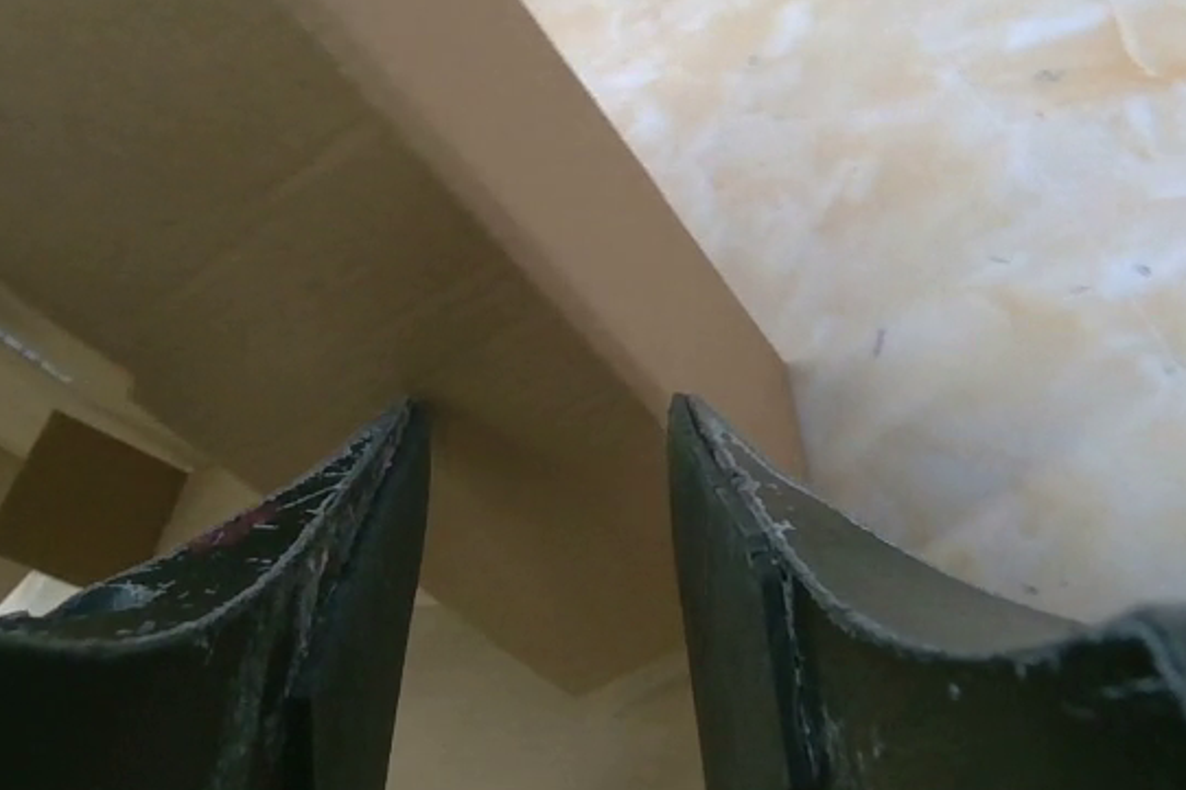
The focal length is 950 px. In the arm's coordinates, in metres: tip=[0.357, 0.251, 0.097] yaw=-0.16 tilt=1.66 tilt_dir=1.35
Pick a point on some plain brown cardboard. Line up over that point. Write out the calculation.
Plain brown cardboard: at (182, 73)
Going straight down, the gripper lands at: (578, 444)
Error right in the image ≈ -0.006 m
Error up in the image ≈ 0.009 m
Image right, in the arm's axes = (cos(yaw), sin(yaw)) = (cos(-0.16), sin(-0.16)) = (0.987, -0.159)
Image up, in the arm's axes = (-sin(yaw), cos(yaw)) = (0.159, 0.987)
Move = error right × image right + error up × image up = -0.006 × (0.987, -0.159) + 0.009 × (0.159, 0.987) = (-0.004, 0.010) m
Goal = tip + move = (0.357, 0.251) + (-0.004, 0.010) = (0.353, 0.261) m
Distance to move = √((-0.004)² + 0.010²) = 0.011 m
Lined up before moving (within 0.02 m)? 0.011 < 0.02, so yes
